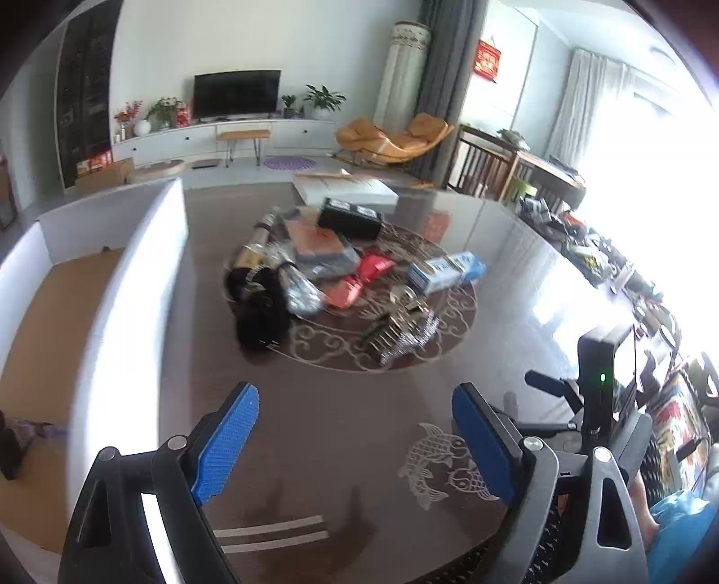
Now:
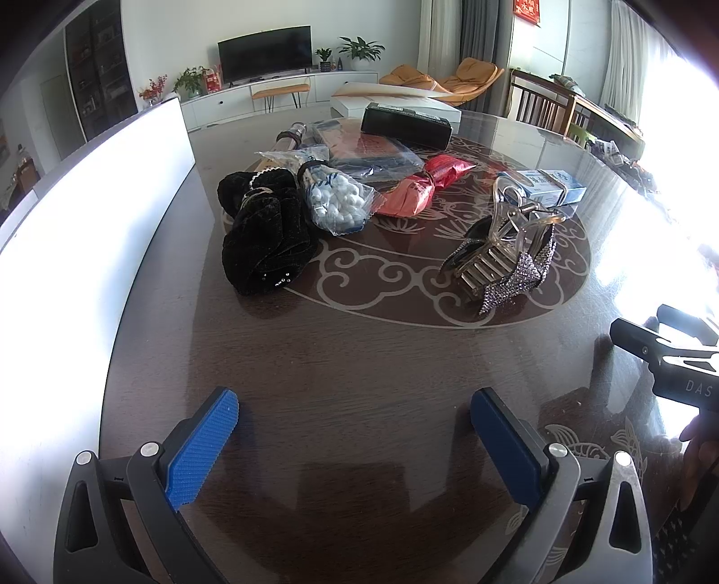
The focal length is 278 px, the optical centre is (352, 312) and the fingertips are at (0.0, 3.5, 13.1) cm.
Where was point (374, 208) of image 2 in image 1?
[323, 302]
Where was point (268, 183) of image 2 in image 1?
[259, 280]
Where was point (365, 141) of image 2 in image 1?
[318, 236]
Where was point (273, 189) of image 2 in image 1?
[264, 285]
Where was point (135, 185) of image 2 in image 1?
[162, 264]
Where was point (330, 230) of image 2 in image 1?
[298, 315]
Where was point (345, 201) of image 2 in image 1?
[307, 298]
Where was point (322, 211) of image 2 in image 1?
[294, 304]
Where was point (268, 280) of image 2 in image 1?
[263, 344]
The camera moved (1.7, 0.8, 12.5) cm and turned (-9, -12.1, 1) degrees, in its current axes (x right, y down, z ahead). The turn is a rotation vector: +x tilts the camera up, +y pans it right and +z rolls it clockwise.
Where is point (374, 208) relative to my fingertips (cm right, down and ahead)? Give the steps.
Same point in image 1: (323, 302)
Lens distortion: too large to triangulate
Depth by eye ≈ 15.7 cm
Right of the camera ≈ 1.3 cm
Down from the camera ≈ -6.2 cm
From the fingertips = (right, down, depth) - fingertips = (1.3, -6.2, 15.7) - (0.0, 3.5, 13.1) = (1.3, -9.7, 2.6) cm
Would the fingertips close on that exact spot? no
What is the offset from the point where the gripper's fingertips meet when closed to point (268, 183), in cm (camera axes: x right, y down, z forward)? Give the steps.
Same point in image 1: (259, 280)
Lens distortion: too large to triangulate
Depth by eye ≈ 17.0 cm
Right of the camera ≈ -5.8 cm
Down from the camera ≈ -8.8 cm
From the fingertips = (right, down, depth) - fingertips = (-5.8, -8.8, 17.0) - (0.0, 3.5, 13.1) = (-5.8, -12.3, 3.9) cm
Would the fingertips close on that exact spot? no
